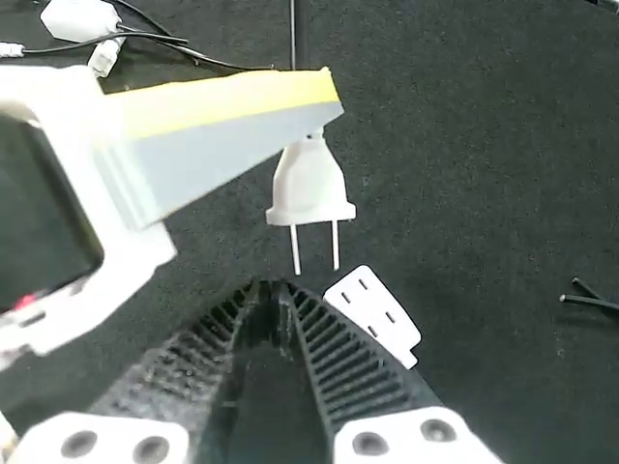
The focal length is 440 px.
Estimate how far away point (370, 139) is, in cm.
29.7
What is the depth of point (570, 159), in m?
0.289
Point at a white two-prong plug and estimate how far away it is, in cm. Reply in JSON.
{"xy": [309, 185], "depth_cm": 12.1}
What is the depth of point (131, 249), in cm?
8.3
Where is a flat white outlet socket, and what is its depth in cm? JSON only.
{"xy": [376, 317], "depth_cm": 22.5}
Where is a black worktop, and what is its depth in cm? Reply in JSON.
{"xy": [484, 145], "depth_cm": 29.5}
